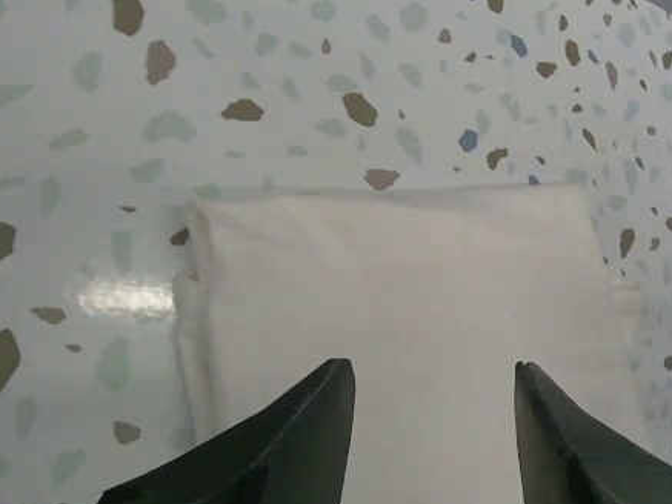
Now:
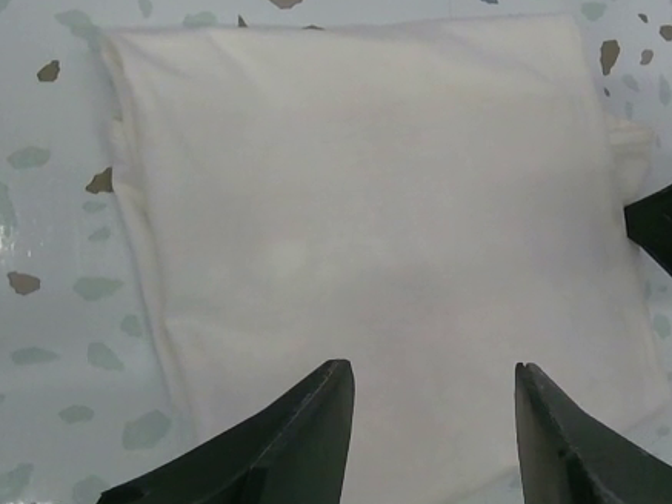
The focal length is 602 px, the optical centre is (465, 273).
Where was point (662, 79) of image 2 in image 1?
[665, 263]
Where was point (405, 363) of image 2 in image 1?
out of view
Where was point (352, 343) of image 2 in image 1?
[400, 497]
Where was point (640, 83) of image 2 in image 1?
[649, 266]
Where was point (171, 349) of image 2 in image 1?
hidden
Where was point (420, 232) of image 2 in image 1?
[466, 394]
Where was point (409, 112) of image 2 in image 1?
[468, 286]
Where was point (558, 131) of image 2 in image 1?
[583, 306]
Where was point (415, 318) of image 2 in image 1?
[455, 475]
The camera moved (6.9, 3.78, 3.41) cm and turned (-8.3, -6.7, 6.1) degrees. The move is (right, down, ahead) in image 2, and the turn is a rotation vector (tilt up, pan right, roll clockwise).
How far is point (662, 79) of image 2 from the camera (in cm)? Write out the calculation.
In image 1: (665, 263)
Lens distortion: small
Without the rotation = (665, 263) rotated by (8.3, 6.7, -6.1) degrees = (743, 146)
Shift in x = 743 - 662 = 81 px
Pixels from centre = 743 - 465 = 278 px
Depth = (focal length · move right - pixels from centre · move ahead) / shift = (602 · 6.9 - 278 · 3.41) / 81 = (4153.8 - 947.98) / 81 = 3205.82 / 81 = 39.6 cm
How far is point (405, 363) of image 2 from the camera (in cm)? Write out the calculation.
In image 1: out of view, so can't triangulate
Depth by eye ≈ 30.8 cm
